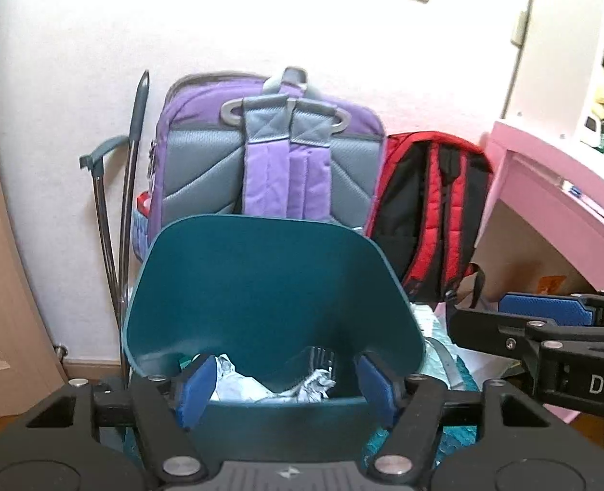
From where the picture was taken, pixel (149,74) is about 50.7 cm away.
Of pixel (50,320) and pixel (176,315), the shallower in depth is pixel (176,315).
Pixel (54,143) appears at a camera distance of 51.5 cm.
The camera is separated from pixel (43,298) by 67.8 cm.
